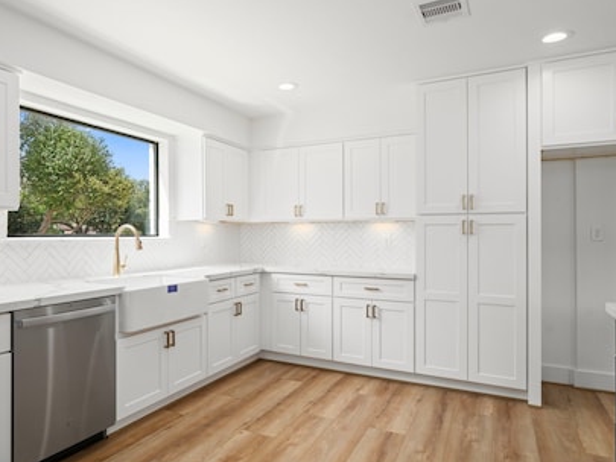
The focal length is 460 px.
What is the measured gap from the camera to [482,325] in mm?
3746

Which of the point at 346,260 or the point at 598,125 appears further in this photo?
the point at 346,260

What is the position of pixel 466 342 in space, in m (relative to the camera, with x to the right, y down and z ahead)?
(1.24, 0.89, 3.79)

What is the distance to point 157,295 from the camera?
3.00 metres

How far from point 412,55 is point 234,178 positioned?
2097 mm

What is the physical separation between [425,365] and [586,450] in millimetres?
1275

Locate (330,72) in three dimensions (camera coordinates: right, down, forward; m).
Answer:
(0.17, -1.27, 3.77)

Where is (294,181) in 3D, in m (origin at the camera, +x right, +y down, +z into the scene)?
(-0.16, -0.50, 4.76)

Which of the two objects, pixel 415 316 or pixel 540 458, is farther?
pixel 415 316

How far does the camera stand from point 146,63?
3.36 metres

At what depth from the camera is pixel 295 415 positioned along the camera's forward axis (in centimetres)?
323

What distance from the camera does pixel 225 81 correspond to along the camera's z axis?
384 cm

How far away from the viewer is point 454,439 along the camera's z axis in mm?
2940

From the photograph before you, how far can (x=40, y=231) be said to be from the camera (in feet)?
10.2

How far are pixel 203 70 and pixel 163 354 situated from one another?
2180mm

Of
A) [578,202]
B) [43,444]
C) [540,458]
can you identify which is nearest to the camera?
[43,444]

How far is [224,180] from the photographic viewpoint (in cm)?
454

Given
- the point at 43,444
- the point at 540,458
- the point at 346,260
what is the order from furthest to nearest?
the point at 346,260 > the point at 540,458 > the point at 43,444

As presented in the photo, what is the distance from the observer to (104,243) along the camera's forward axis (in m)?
3.54

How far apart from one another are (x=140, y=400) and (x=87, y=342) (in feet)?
2.09

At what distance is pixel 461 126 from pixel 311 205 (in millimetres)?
1561

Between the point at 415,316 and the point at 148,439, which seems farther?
the point at 415,316

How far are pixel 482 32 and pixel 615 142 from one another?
4.01ft
